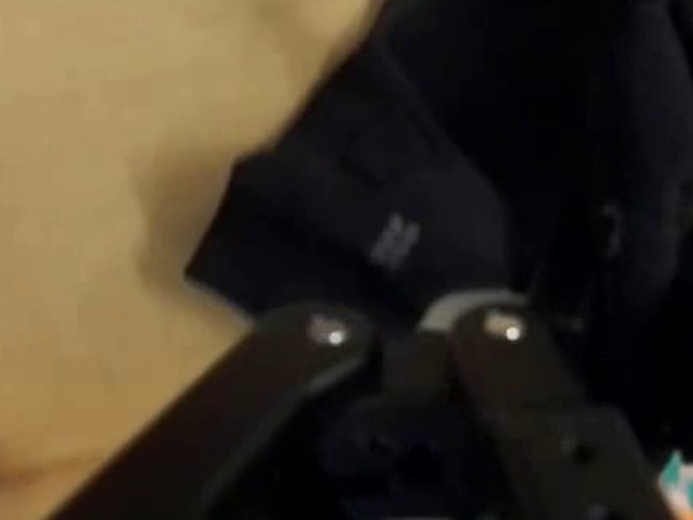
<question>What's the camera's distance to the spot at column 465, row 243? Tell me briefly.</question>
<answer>That's 32.0 cm.</answer>
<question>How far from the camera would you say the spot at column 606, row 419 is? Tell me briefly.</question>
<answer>I'd say 10.3 cm.</answer>
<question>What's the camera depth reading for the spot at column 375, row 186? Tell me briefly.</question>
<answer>The camera is 32.2 cm from the spot at column 375, row 186.</answer>
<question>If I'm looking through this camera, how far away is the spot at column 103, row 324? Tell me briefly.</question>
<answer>The spot at column 103, row 324 sits about 36.5 cm away.</answer>
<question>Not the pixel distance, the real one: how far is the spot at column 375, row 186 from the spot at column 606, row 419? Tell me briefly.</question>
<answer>Best guess: 22.3 cm.</answer>
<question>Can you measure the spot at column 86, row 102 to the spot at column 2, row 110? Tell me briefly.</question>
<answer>2.3 cm</answer>
